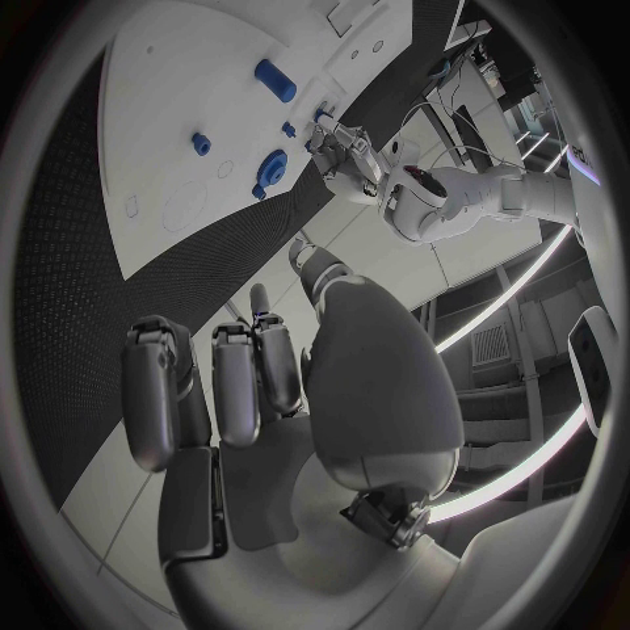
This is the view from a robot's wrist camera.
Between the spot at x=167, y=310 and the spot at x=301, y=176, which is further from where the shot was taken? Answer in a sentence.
Of the spot at x=301, y=176 and the spot at x=167, y=310, the one with the larger depth is the spot at x=301, y=176.
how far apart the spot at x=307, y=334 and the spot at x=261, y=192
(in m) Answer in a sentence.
The 3D distance between the spot at x=307, y=334 and the spot at x=261, y=192 comes to 1.353 meters.
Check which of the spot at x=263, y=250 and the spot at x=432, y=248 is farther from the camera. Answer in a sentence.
Of the spot at x=263, y=250 and the spot at x=432, y=248, the one sitting further away is the spot at x=432, y=248.
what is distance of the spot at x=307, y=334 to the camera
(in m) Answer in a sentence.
From where the picture was taken, the spot at x=307, y=334 is about 1.590 meters away.
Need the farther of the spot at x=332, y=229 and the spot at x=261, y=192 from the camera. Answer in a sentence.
Comparing the spot at x=261, y=192 and the spot at x=332, y=229, the more distant object is the spot at x=332, y=229.
